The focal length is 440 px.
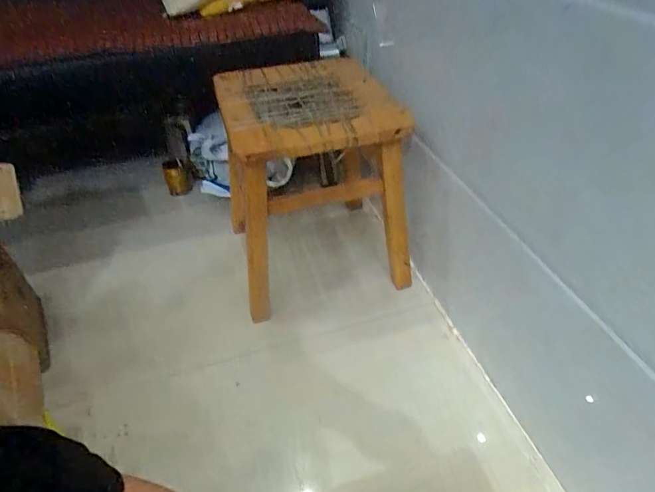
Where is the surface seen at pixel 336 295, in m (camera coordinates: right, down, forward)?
(0.019, 0.106, 0.932)

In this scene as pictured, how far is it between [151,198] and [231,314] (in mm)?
472

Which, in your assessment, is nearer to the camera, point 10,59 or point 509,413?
point 509,413

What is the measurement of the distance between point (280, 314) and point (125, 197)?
66.7 cm

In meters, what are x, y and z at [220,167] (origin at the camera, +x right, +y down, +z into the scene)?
(-0.262, -0.193, 1.071)

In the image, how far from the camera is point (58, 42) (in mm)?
908

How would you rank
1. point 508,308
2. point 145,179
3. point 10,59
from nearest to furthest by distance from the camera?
point 508,308
point 10,59
point 145,179

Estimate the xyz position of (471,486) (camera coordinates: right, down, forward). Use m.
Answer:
(0.210, 0.351, 0.638)

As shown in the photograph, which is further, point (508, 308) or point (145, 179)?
point (145, 179)

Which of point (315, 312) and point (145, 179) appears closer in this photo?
point (315, 312)

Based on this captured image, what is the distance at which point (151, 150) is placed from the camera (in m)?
1.245

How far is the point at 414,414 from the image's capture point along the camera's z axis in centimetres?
71.7

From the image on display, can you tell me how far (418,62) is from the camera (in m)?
1.259

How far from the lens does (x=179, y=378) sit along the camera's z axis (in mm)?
801

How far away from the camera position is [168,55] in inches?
42.14

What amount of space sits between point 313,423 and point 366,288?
0.332 meters

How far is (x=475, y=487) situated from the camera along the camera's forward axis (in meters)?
0.636

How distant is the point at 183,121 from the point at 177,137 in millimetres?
77

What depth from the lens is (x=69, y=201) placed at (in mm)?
1276

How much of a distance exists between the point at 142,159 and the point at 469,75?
38.69 inches

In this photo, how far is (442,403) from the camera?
72.8 cm

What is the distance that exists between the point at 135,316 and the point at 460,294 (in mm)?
736

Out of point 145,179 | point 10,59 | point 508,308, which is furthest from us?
point 145,179
